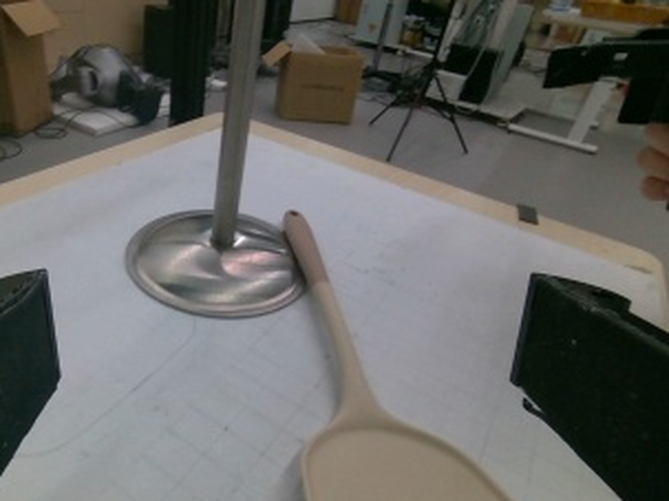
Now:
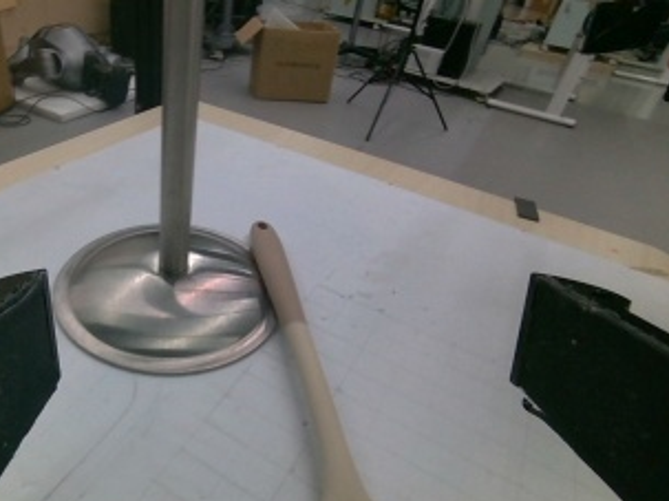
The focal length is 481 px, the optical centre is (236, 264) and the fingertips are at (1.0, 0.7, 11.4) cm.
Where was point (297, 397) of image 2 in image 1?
[321, 338]
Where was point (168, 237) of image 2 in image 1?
[221, 214]
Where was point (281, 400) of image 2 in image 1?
[309, 340]
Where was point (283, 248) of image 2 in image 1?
[311, 230]
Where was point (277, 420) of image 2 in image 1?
[305, 352]
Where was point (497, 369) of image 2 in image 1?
[489, 331]
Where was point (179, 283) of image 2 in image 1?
[226, 254]
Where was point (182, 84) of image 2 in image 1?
[241, 93]
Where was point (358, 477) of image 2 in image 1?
[369, 389]
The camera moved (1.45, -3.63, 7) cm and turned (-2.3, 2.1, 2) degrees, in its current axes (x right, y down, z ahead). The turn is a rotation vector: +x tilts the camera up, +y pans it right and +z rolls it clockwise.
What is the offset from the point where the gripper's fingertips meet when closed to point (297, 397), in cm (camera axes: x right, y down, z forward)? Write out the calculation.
Match in image 1: (321, 338)
Lens distortion: small
Corrected for the turn = (321, 338) rotated by (2.3, -2.1, -2) degrees = (305, 315)
Shift in y = 315 - 397 = -82 px
Pixels from centre = 315 - 264 = 51 px
Depth = (focal length × move down - pixels from centre × move ahead) / shift = (481 × (-3.63) - 51 × 7) / (-82) = (-1746.03 - 357) / (-82) = -2103.03 / (-82) = 25.6 cm
Right of the camera = (x - centre x) × depth / focal length = (297 - 236) × 25.6 / 481 = 3.2 cm
Down from the camera = (y - centre y) × depth / focal length = (397 - 264) × 25.6 / 481 = 7.1 cm
Offset = (right, down, depth) - fingertips = (3.2, 7.1, 25.6) - (1.0, 0.7, 11.4) = (2.2, 6.4, 14.2) cm
Would the fingertips close on that exact spot? no
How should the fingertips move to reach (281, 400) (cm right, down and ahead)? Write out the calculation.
Match in image 1: (309, 340)
Lens distortion: small
Corrected for the turn = (309, 340) rotated by (2.3, -2.1, -2) degrees = (293, 318)
Shift in y = 318 - 400 = -82 px
Pixels from centre = 318 - 264 = 54 px
Depth = (focal length × move down - pixels from centre × move ahead) / shift = (481 × (-3.63) - 54 × 7) / (-82) = (-1746.03 - 378) / (-82) = -2124.03 / (-82) = 25.9 cm
Right of the camera = (x - centre x) × depth / focal length = (281 - 236) × 25.9 / 481 = 2.4 cm
Down from the camera = (y - centre y) × depth / focal length = (400 - 264) × 25.9 / 481 = 7.3 cm
Offset = (right, down, depth) - fingertips = (2.4, 7.3, 25.9) - (1.0, 0.7, 11.4) = (1.4, 6.6, 14.5) cm
Would the fingertips close on that exact spot? no
